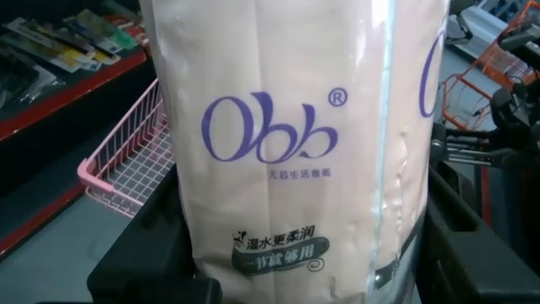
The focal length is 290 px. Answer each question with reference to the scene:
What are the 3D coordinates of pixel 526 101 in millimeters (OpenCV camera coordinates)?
(1206, -238, 1368)

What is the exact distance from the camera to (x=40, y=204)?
1049 millimetres

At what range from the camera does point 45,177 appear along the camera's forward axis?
109.3cm

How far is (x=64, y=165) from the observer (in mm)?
1135

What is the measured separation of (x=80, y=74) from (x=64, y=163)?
41.5cm

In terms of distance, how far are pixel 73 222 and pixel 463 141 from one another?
6.036 feet

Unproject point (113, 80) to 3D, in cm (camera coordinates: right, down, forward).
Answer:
(-54.2, -24.8, 101.6)

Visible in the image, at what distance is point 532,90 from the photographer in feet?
4.498

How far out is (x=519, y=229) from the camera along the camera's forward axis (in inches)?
73.77

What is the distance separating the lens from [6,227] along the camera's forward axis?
0.982 metres

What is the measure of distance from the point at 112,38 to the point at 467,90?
3205 millimetres

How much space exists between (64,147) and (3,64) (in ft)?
1.322

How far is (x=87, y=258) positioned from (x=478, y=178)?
7.614ft

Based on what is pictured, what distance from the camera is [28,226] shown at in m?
1.006

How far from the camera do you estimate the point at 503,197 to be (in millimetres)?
1999

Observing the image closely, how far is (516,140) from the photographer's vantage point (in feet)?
4.409

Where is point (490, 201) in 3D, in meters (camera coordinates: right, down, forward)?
(1.466, 0.331, 1.934)

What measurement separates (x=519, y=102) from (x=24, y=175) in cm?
210.7
